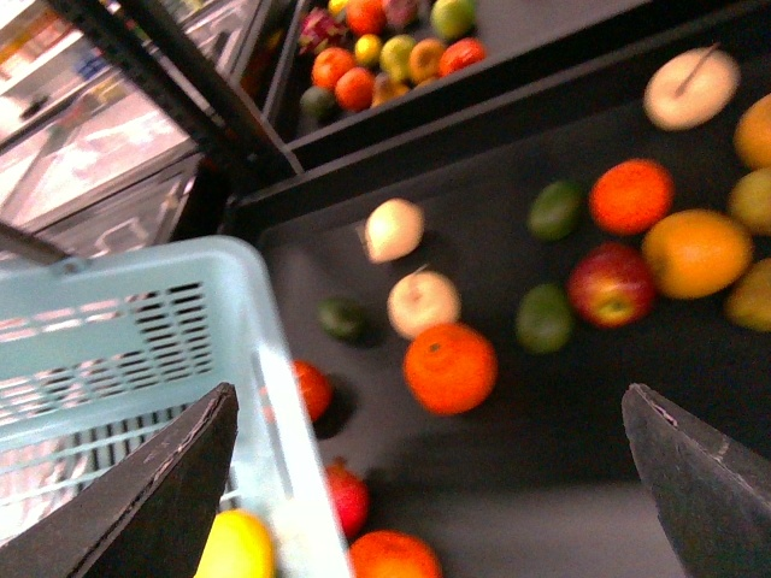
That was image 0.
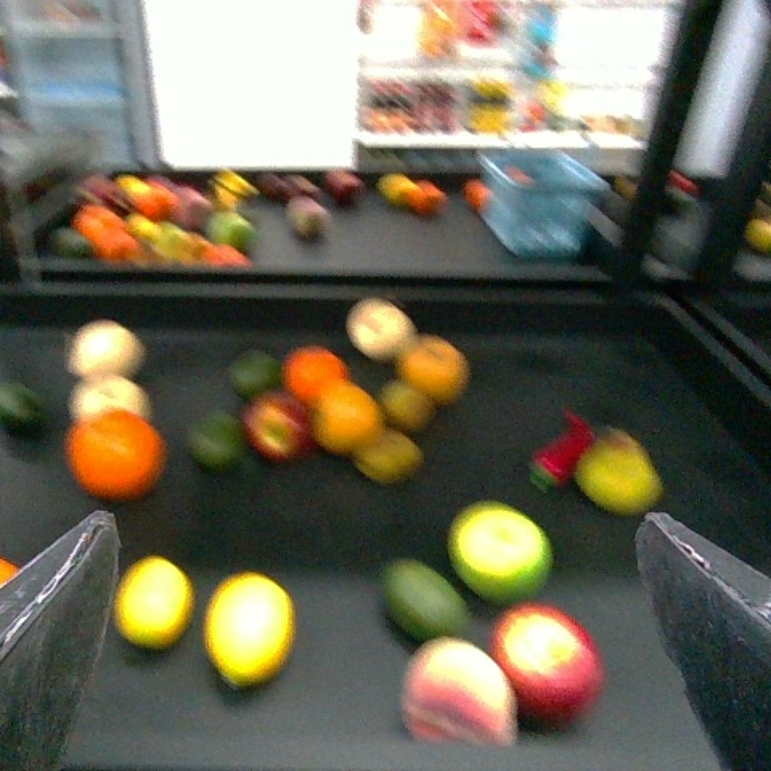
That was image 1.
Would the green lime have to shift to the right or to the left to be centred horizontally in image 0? left
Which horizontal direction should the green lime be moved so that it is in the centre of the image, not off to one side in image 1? right
